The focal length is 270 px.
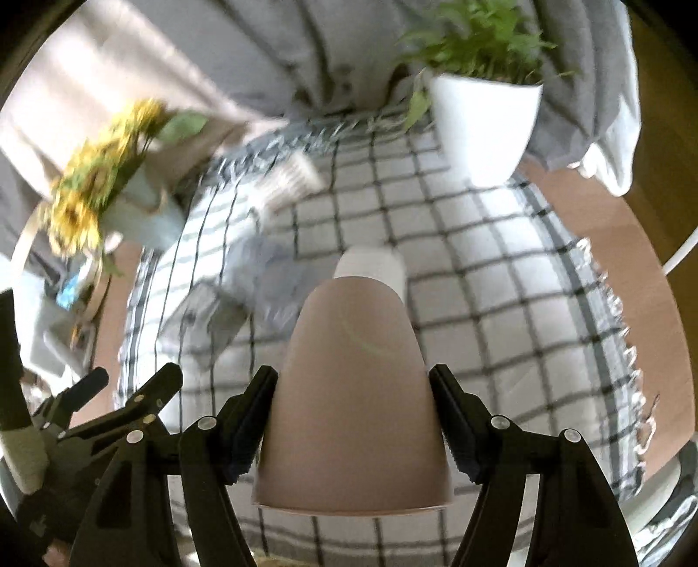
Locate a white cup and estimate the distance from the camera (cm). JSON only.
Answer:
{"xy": [371, 266], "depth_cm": 22.2}

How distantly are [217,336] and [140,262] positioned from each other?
1.146ft

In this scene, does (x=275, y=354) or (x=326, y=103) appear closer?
(x=275, y=354)

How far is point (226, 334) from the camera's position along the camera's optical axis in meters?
0.286

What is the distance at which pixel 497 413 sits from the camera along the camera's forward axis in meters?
0.197

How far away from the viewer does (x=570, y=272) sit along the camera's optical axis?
226mm

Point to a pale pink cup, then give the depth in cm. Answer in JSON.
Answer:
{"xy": [353, 392], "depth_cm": 8.5}

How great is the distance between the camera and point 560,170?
29.1 centimetres

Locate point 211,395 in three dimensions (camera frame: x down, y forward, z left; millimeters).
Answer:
(114, 269, 165)

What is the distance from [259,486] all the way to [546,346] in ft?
0.849

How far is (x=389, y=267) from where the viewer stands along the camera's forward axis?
22.5 centimetres

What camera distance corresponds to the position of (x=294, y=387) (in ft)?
0.305

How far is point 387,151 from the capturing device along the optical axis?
0.372 meters

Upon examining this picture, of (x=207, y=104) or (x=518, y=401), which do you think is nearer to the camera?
(x=518, y=401)

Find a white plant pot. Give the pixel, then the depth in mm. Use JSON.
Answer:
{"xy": [484, 130], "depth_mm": 225}

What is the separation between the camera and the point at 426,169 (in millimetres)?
338

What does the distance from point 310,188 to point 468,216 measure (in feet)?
0.669

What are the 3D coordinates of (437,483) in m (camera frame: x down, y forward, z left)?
(0.059, 0.067, -0.027)

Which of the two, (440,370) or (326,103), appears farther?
(326,103)

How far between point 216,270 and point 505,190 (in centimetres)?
41.5
